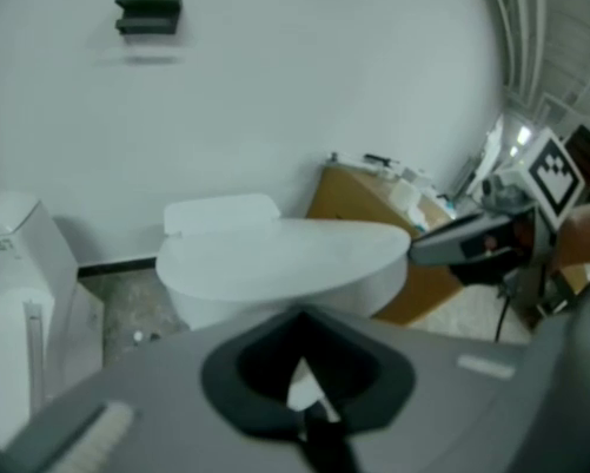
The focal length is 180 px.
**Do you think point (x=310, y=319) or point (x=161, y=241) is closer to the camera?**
point (x=310, y=319)

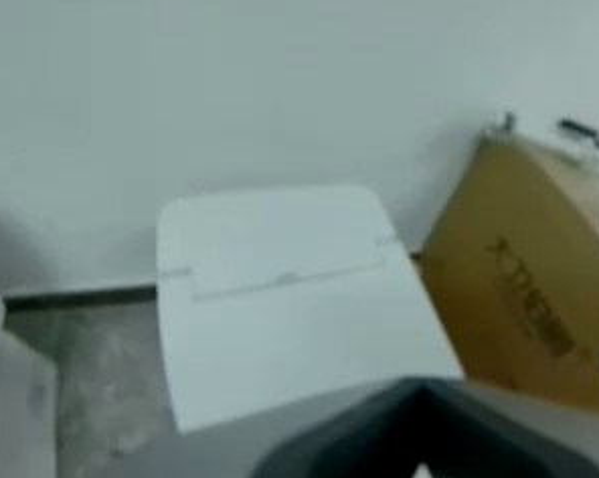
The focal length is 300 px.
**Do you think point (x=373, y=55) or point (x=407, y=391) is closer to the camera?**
point (x=407, y=391)

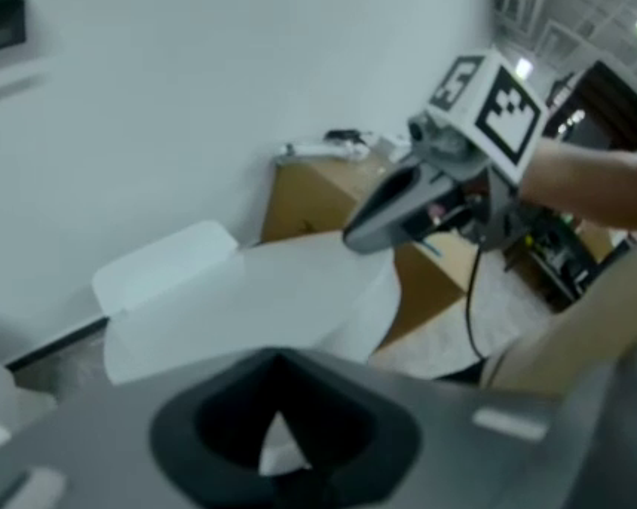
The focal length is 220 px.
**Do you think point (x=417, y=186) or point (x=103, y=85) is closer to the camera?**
point (x=417, y=186)

